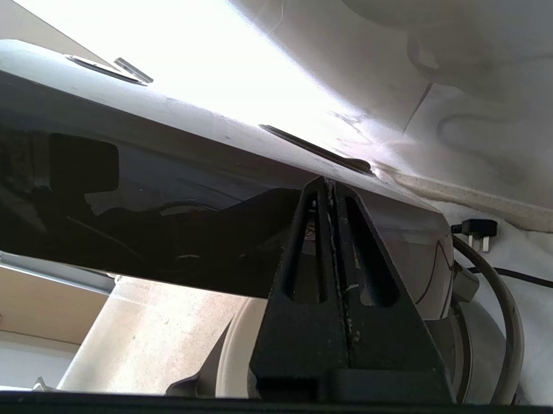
Q1. Looking at this photo, what's the depth of the point at [547, 380]? Report lengths in millimeters. Tell me briefly.
A1. Around 303mm.

Q2. distance camera the point at [549, 211]
Report lengths in millimeters. Tell me briefly.
A2. 334mm.

Q3. Between the point at [552, 206] and the point at [514, 232], what's the distance? Report lengths in millimeters. Tell me briefly.
A3. About 43mm apart.

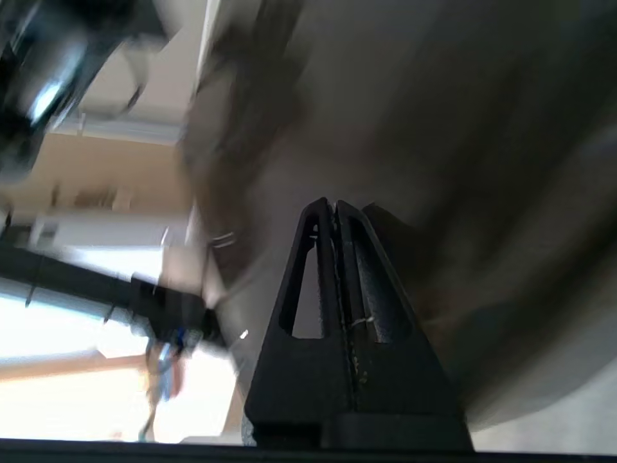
Q4. Looking at this photo, what's the depth of the point at [195, 407]? Report lengths in millimeters. Tell me briefly.
A4. Around 1054mm.

Q5. distance camera the point at [141, 190]
Report lengths in millimeters. Tell me briefly.
A5. 2303mm.

Q6. Between the point at [67, 278] and the point at [35, 198], what's the distance? Report lengths in millimeters. Tell me briefly.
A6. About 2016mm apart.

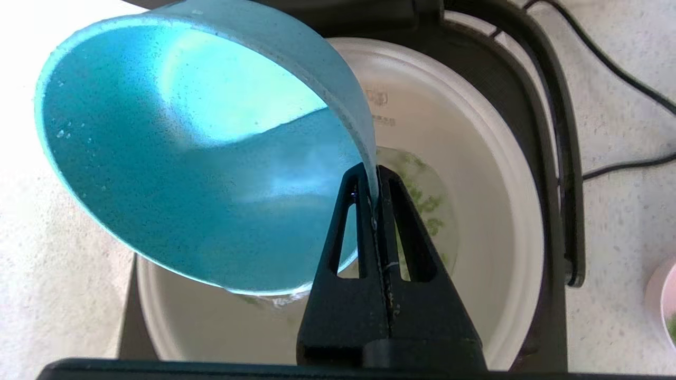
Q7. Looking at this photo, what's the depth of the point at [109, 69]? Report lengths in millimeters. Tell me briefly.
A7. Around 110mm.

Q8. distance camera the blue bowl at [184, 159]
Report lengths in millimeters. Tell me briefly.
A8. 147mm.

Q9. Between the blue bowl at [184, 159] and the point at [265, 122], what's the distance? Report lengths in millimeters. Tell me briefly.
A9. About 38mm apart.

